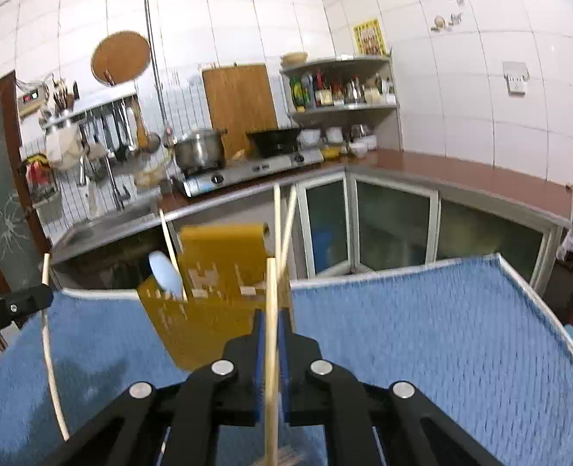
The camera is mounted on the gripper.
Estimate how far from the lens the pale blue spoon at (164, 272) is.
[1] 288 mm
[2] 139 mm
1
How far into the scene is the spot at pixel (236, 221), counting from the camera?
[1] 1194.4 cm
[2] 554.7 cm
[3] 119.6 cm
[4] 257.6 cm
3
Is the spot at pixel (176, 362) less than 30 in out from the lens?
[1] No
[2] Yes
2
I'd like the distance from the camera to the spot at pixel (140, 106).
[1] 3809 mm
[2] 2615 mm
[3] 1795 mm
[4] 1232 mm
4
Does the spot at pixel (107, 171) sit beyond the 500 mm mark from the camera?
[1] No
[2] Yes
2
